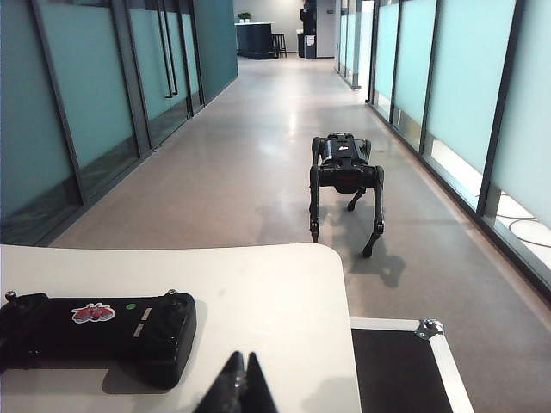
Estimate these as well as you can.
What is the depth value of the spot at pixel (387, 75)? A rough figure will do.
In camera coordinates, the spot at pixel (387, 75) has a depth of 4.3 meters.
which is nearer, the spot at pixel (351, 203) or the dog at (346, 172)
Weighing the spot at pixel (351, 203) against the dog at (346, 172) for camera distance, the nearer is the dog at (346, 172).
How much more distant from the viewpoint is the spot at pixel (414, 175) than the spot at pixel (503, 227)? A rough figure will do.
The distance from the camera to the spot at pixel (414, 175) minus the distance to the spot at pixel (503, 227) comes out to 0.9 meters.
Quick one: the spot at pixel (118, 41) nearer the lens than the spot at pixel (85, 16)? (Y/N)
N
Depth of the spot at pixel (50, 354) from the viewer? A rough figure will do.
The estimated depth of the spot at pixel (50, 354) from the camera is 0.4 meters.
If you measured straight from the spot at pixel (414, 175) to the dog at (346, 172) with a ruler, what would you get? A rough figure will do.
The direct distance between the spot at pixel (414, 175) and the dog at (346, 172) works out to 1.4 meters.
